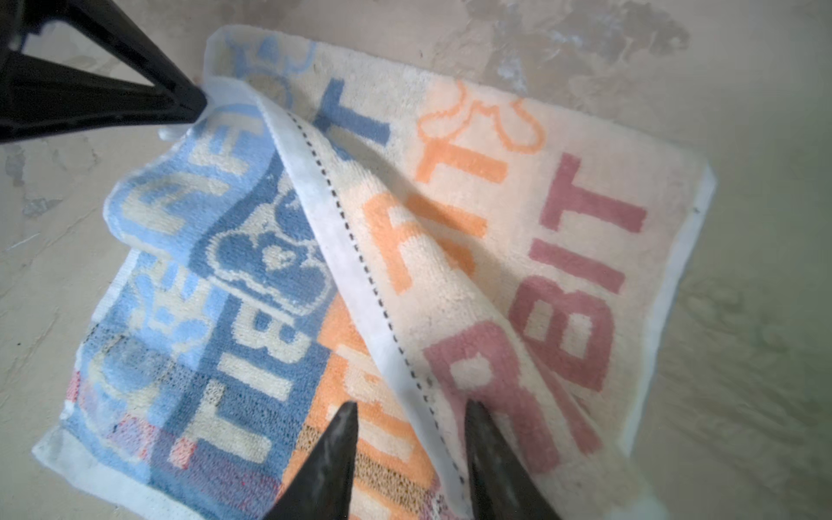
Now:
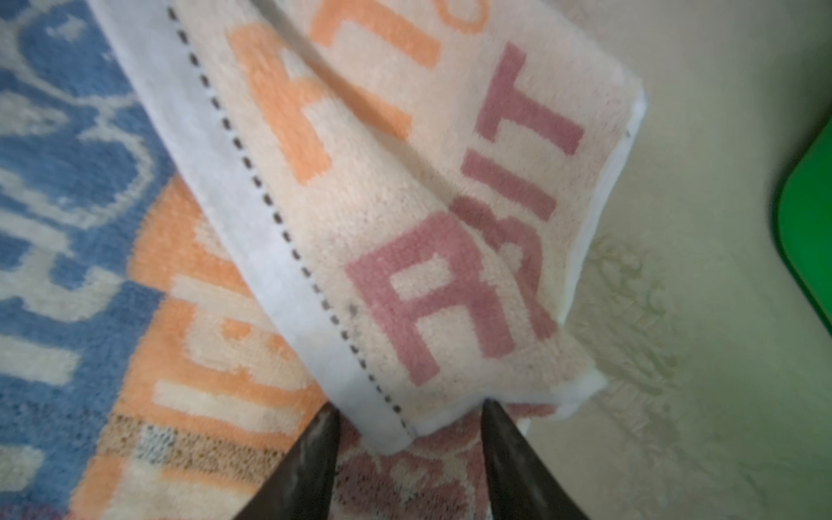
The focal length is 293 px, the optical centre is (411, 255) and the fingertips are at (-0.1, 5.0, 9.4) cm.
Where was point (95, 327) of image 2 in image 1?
[300, 367]
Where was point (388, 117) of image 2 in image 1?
[467, 224]
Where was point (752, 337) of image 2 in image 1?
out of view
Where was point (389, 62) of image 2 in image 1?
[468, 184]
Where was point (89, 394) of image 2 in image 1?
[294, 408]
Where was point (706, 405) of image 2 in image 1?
out of view
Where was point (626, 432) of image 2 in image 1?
[757, 485]
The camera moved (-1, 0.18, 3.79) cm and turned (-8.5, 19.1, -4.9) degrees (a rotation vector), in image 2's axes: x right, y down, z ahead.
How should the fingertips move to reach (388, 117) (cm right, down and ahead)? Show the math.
Match in image 1: (467, 224)
Lens distortion: small, but non-square pixels can throw off triangulation
Depth by eye ≈ 9.3 cm
Right of the camera ≈ -0.7 cm
Down from the camera ≈ -4.1 cm
Offset = (right, down, depth) − fingertips = (-0.7, -4.1, 9.3) − (-0.1, 5.0, 9.4) = (-0.6, -9.1, -0.1) cm
Between the fingers? no
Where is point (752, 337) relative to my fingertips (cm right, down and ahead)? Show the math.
Match in image 1: out of view, so can't triangulate
Depth by eye ≈ 14.4 cm
Right of the camera ≈ 16.8 cm
Down from the camera ≈ 3.8 cm
Offset = (right, down, depth) − fingertips = (16.8, 3.8, 14.4) − (-0.1, 5.0, 9.4) = (16.9, -1.2, 5.0) cm
Between the fingers? no
